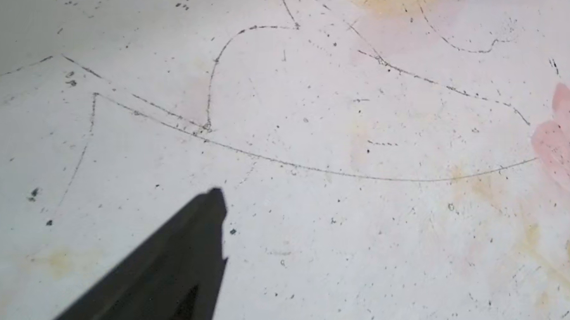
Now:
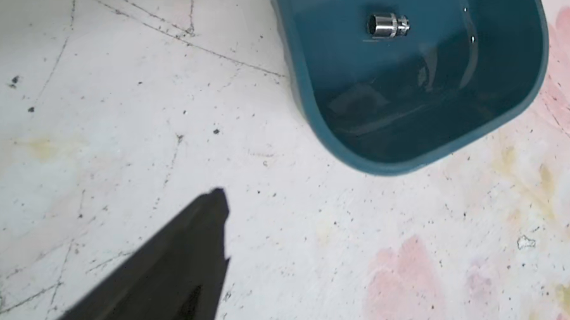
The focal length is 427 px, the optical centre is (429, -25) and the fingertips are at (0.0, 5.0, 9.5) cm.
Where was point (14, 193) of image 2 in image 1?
[30, 314]
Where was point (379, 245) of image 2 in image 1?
out of view
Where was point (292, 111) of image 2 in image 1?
[309, 203]
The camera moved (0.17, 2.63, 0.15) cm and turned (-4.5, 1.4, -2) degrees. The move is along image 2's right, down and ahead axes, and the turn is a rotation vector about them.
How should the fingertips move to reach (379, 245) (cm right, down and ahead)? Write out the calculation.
In image 1: out of view, so can't triangulate
Depth ≈ 26.1 cm
Right of the camera ≈ -3.1 cm
Down from the camera ≈ 15.4 cm
From the fingertips = (right, down, depth) - fingertips = (-3.1, 15.4, 26.1) - (0.0, 5.0, 9.5) = (-3.1, 10.4, 16.6) cm
Would the fingertips close on that exact spot? no
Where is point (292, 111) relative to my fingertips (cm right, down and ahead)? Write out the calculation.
In image 1: (309, 203)
Lens distortion: small, but non-square pixels can throw off triangulation
Depth ≈ 25.2 cm
Right of the camera ≈ -8.1 cm
Down from the camera ≈ 7.5 cm
From the fingertips = (right, down, depth) - fingertips = (-8.1, 7.5, 25.2) - (0.0, 5.0, 9.5) = (-8.1, 2.5, 15.7) cm
Would the fingertips close on that exact spot? no
